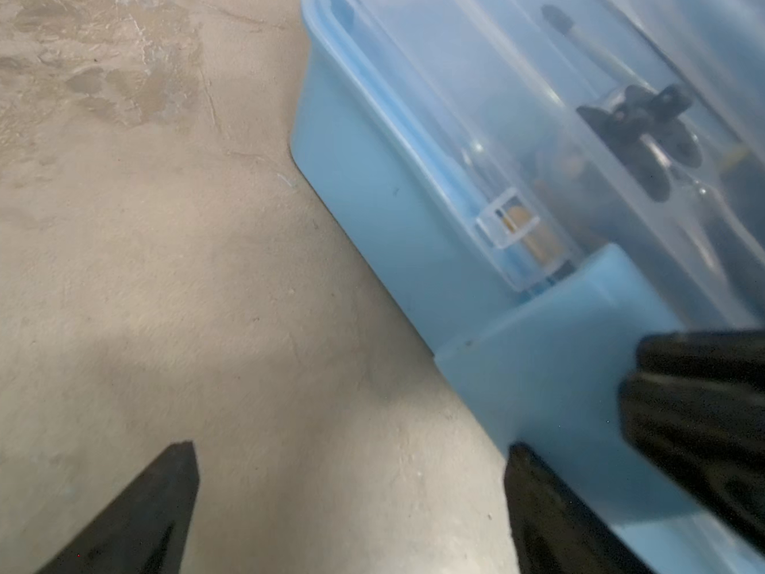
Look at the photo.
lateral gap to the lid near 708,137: Right: 3.1 inches.
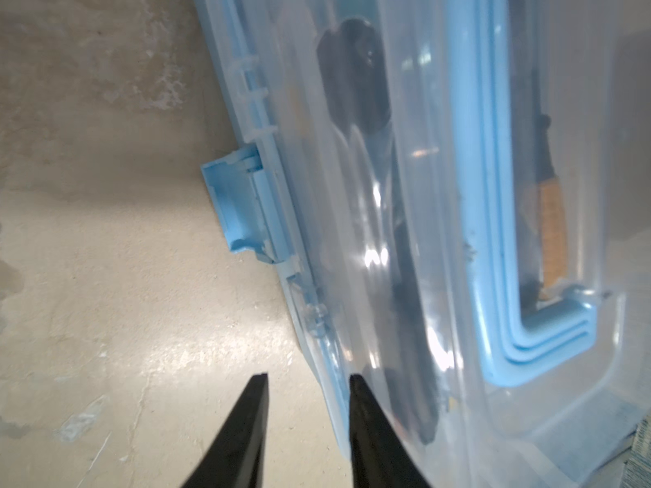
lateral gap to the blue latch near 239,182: Left: 1.4 inches.
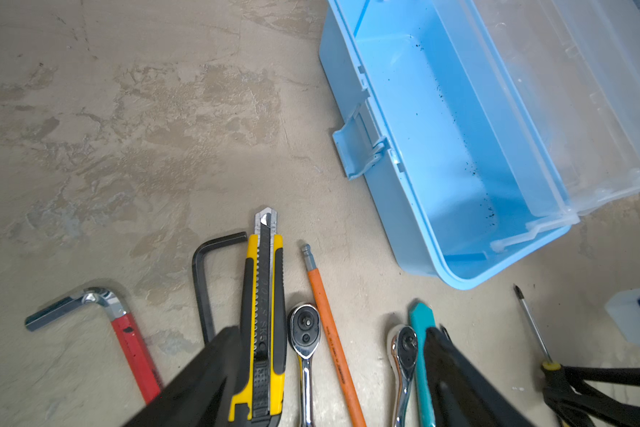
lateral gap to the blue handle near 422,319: Right: 3.4 inches.
